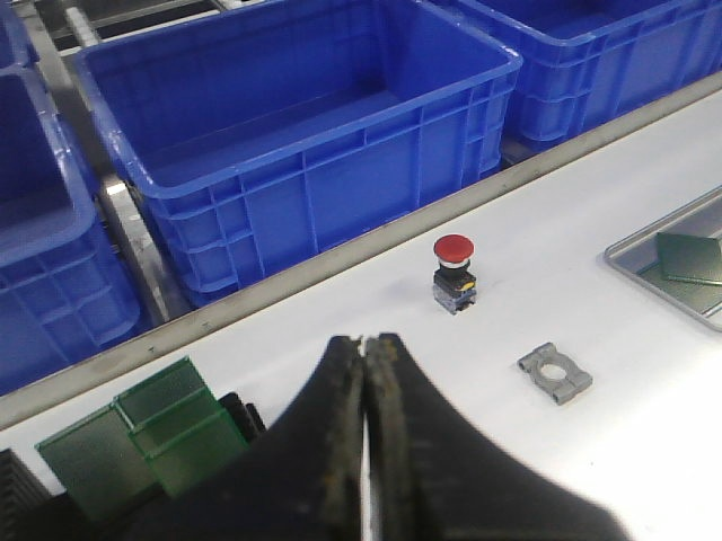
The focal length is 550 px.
> Which is closer to the camera if you compare pixel x=163, y=409 and pixel x=407, y=103?
pixel x=163, y=409
> depth from camera for pixel x=498, y=216
Use centimeters. A rough figure will do.
69
> Which one is closer up, the tray seen at x=623, y=257 or pixel x=583, y=171?
tray seen at x=623, y=257
> distance camera pixel x=426, y=393
Use centimeters. A rough figure will do.
9
> Can you tell me which is farther away, pixel x=172, y=326 or pixel x=658, y=193?
pixel x=658, y=193
> How far is pixel x=426, y=393 away from the tray seen at x=623, y=257 (centimeters)? A rough figure will do.
58
